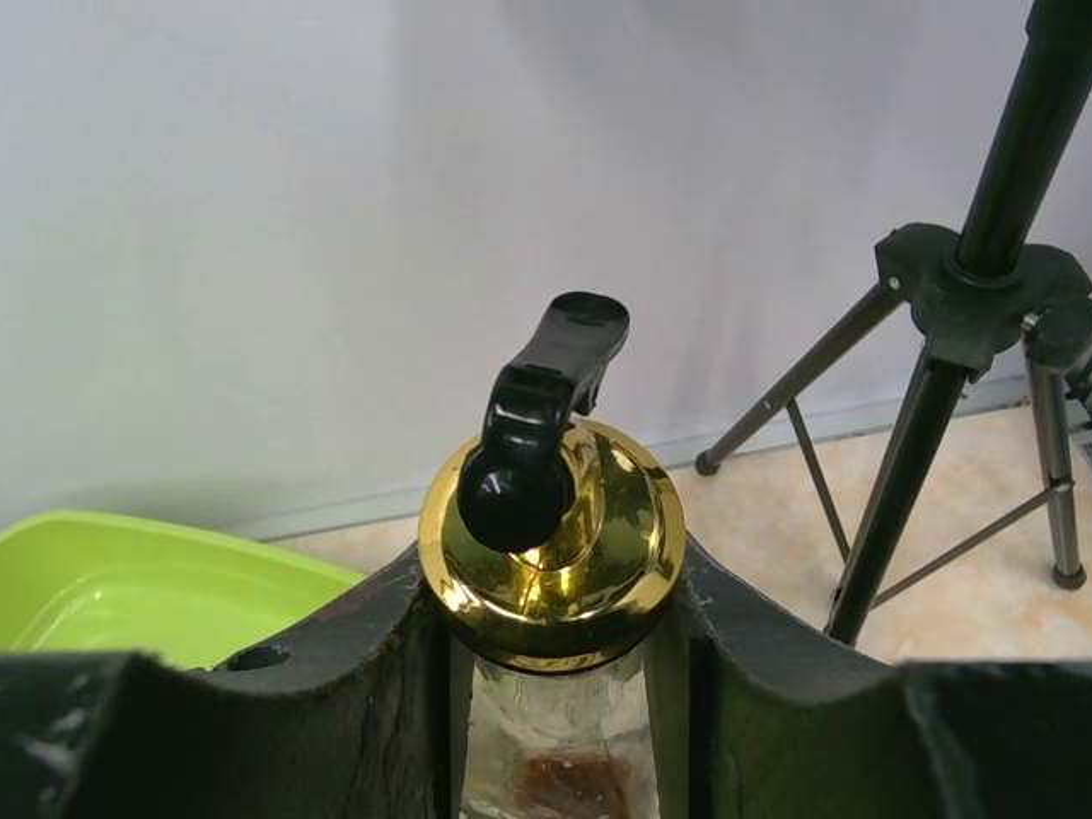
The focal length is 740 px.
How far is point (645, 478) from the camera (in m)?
0.113
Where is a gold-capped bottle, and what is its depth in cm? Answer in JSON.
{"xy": [553, 536], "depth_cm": 9.6}
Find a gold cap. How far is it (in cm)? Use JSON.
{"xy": [553, 606], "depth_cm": 9.9}
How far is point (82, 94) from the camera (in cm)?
34.1
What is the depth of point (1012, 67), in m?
0.394
